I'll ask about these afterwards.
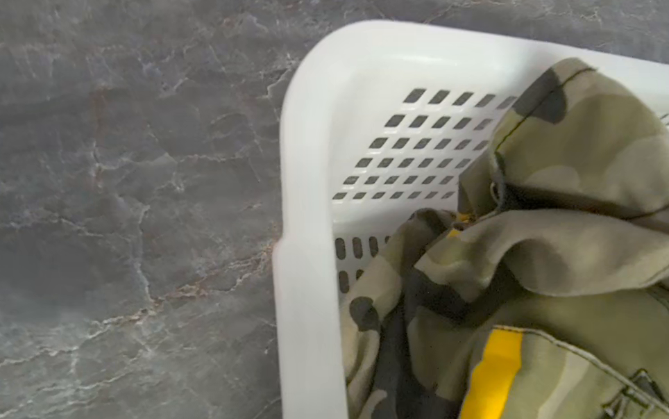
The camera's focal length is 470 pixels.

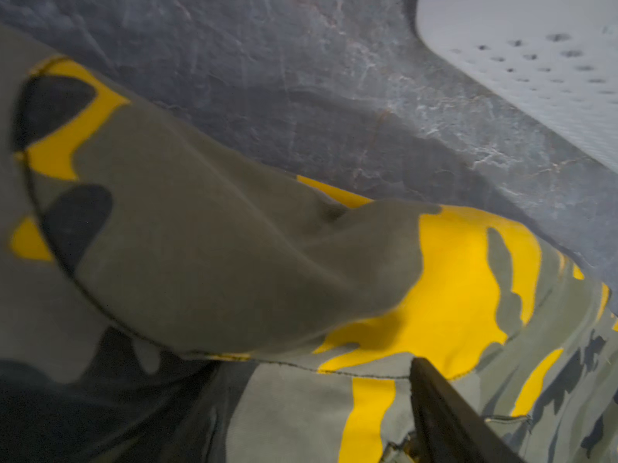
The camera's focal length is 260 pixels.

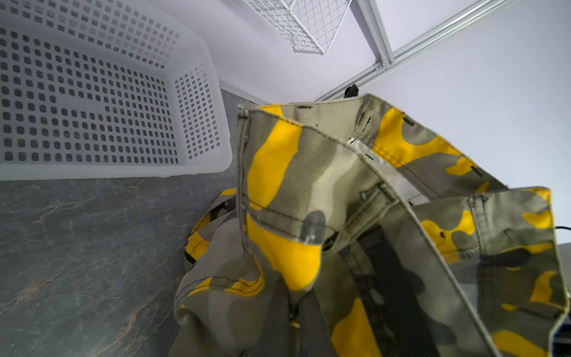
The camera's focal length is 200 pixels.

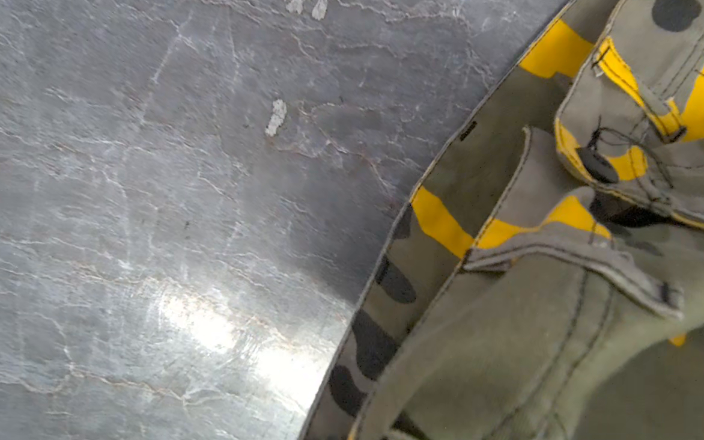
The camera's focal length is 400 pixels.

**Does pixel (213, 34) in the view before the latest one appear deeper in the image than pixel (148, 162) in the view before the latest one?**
Yes

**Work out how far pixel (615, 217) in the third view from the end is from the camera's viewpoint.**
26.6 cm

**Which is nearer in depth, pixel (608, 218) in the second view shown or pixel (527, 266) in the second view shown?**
Pixel (527, 266) in the second view shown

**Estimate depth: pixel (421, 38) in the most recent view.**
18.6 cm

